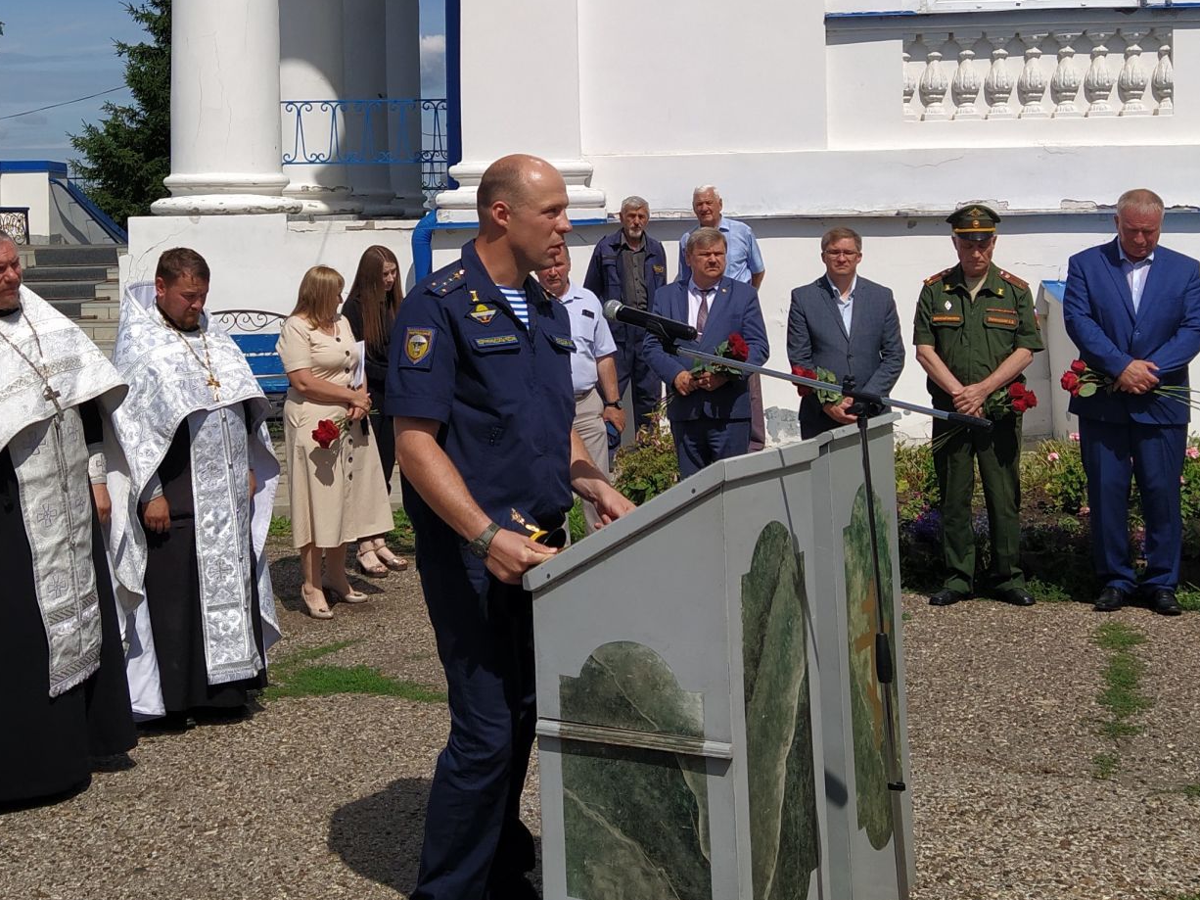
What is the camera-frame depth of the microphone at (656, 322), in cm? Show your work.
Opposite edges: (603, 307), (695, 340)
Actual span parallel to the image plane ≈ 22.5 cm
Apparent span = √((695 − 603)² + (340 − 307)²) = 98 px
Focal length ≈ 1720 px
Distance = focal length × actual span ÷ apparent span = 1720 × 22.5 ÷ 98 = 394.9 cm
